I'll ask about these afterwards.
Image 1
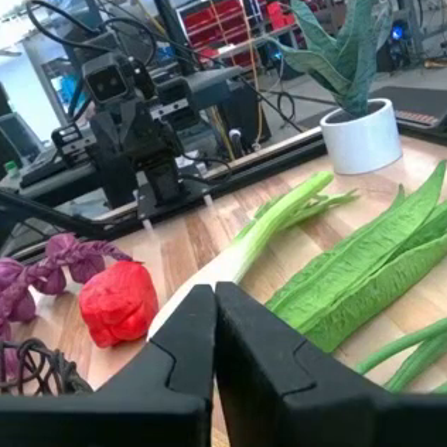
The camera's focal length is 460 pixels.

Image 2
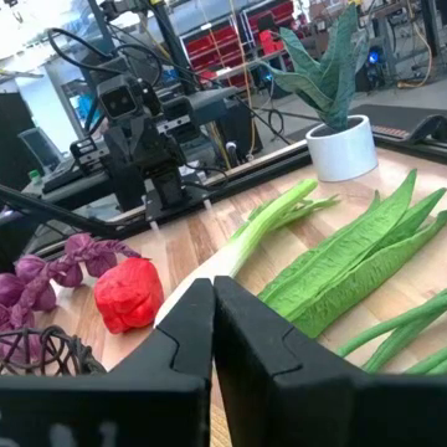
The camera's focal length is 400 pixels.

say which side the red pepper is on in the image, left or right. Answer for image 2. left
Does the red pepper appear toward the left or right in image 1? left
